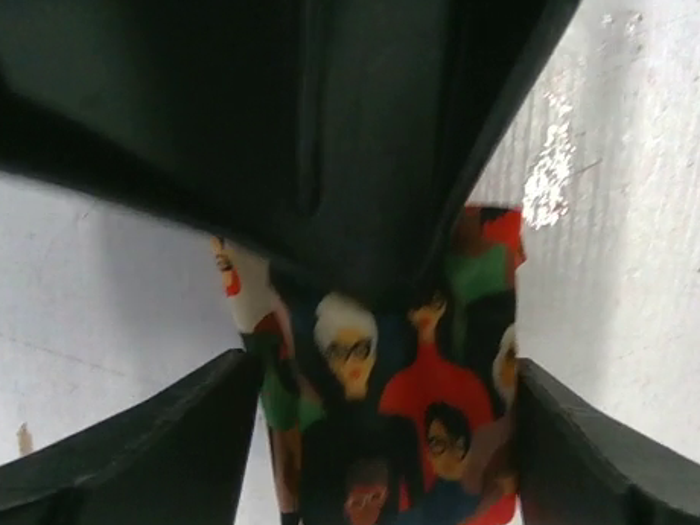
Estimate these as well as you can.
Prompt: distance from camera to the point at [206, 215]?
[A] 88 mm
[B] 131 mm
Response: [A]

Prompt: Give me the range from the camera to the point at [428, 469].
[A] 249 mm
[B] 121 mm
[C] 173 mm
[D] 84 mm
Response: [B]

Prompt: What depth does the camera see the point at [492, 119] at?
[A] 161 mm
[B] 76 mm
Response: [B]

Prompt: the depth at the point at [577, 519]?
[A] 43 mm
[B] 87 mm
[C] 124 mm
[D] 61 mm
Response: [B]

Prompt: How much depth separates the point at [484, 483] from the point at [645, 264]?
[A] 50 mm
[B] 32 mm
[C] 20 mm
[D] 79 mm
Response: [B]

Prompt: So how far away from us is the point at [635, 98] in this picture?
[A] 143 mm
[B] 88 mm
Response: [A]

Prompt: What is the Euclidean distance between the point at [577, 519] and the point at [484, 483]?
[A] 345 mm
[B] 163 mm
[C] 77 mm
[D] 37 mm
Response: [D]

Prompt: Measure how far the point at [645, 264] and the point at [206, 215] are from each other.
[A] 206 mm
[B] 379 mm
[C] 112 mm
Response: [C]

